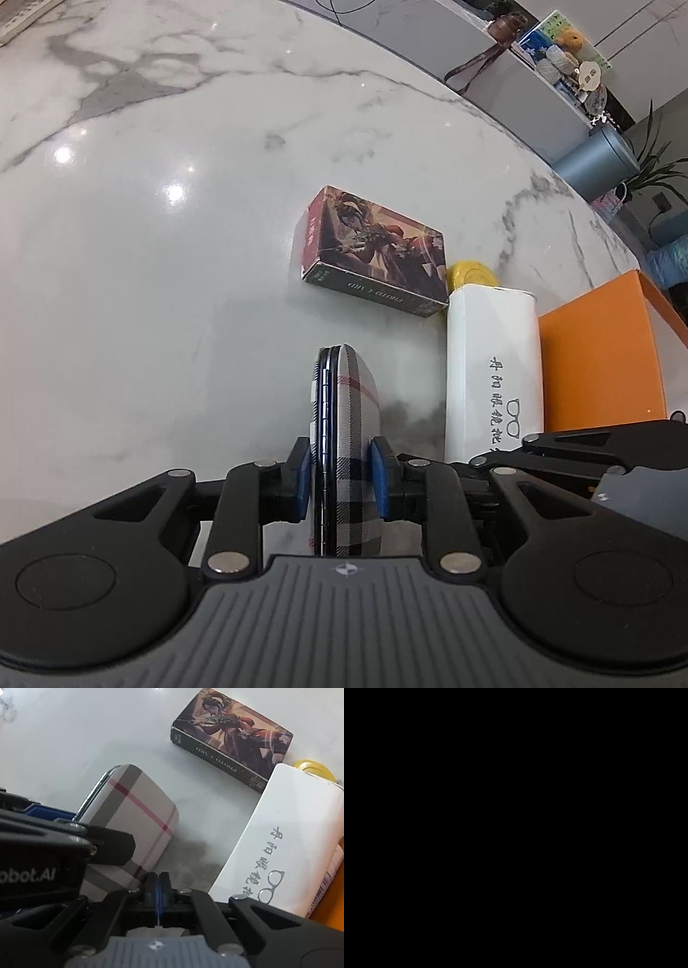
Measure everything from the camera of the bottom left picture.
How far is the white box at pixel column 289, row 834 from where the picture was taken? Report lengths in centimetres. I'd say 13.1 centimetres.
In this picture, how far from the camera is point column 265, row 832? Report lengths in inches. 5.5 inches or so.
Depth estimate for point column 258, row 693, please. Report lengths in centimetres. That's 22.4 centimetres.
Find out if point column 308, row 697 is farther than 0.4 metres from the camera No.
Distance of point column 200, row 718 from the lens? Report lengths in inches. That's 7.2 inches.
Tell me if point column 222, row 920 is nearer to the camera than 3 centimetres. No.
